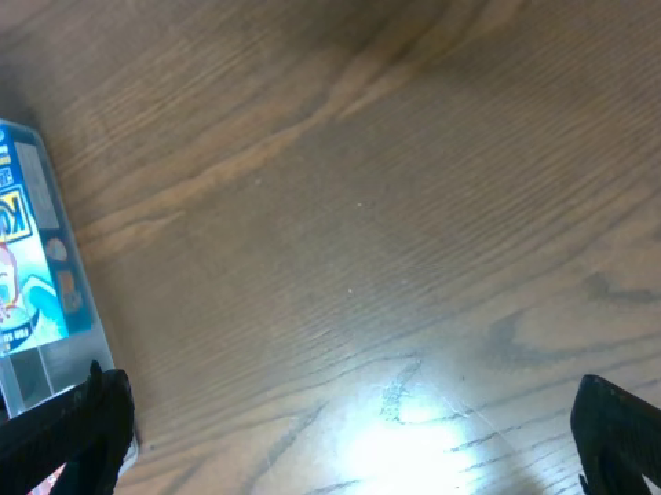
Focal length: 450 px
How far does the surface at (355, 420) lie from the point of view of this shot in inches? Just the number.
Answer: 13.1
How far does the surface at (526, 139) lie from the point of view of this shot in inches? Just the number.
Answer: 11.8
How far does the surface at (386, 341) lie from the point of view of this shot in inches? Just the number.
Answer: 12.8
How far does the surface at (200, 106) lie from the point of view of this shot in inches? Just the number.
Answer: 13.8
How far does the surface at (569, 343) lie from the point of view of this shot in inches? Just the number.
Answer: 11.7
